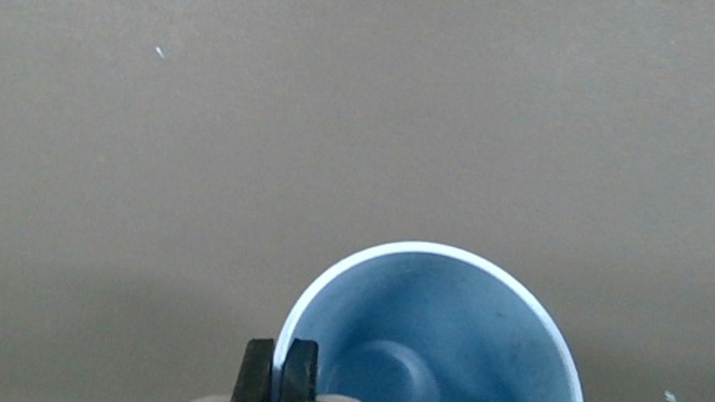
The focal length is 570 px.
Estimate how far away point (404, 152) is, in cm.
37.0
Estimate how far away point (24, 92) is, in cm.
35.9
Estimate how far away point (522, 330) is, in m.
0.154
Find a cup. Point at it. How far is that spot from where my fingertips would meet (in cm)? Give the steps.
Where the fingertips would meet: at (283, 398), depth ≈ 16.4 cm
Cup: at (421, 327), depth ≈ 19.9 cm
Ahead = object depth - fingertip depth = 19.9 - 16.4 = 3.5 cm
Right of the fingertips ≈ 4.6 cm
Down from the fingertips ≈ -1.2 cm
Straight-line distance = √(ahead² + right² + down²) = √(3.5² + 4.6² + (-1.2)²) = 5.9 cm
